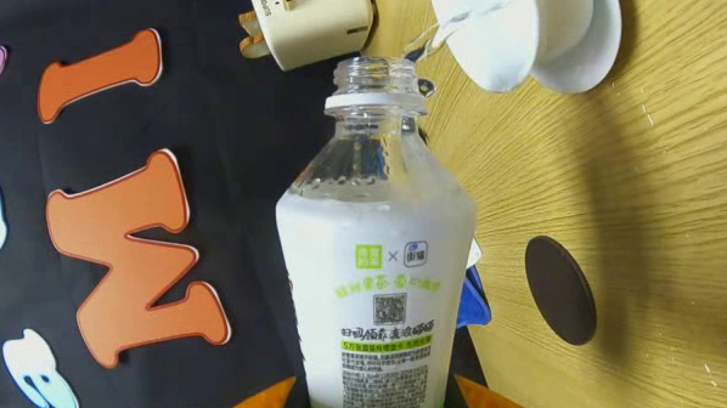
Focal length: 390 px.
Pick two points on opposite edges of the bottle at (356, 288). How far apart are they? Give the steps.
Physical span ~ 4.7 cm
Edge pixels: (290, 279), (457, 303)
Span in pixels = sqrt((457 - 290)**2 + (303 - 279)**2) = 169 px
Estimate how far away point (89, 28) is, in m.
0.554
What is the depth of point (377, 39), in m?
0.496
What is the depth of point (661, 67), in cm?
9.8
